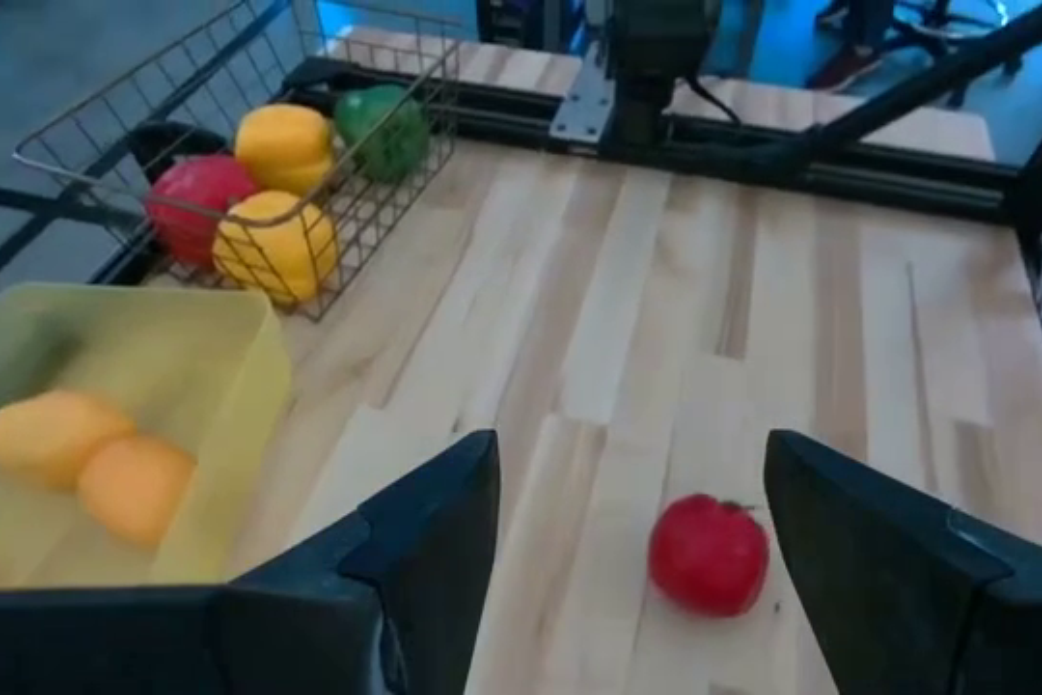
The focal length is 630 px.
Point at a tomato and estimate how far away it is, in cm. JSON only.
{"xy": [709, 553], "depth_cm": 31.8}
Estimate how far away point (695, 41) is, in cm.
52.6
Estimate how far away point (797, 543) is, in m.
0.093
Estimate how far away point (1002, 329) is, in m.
0.496
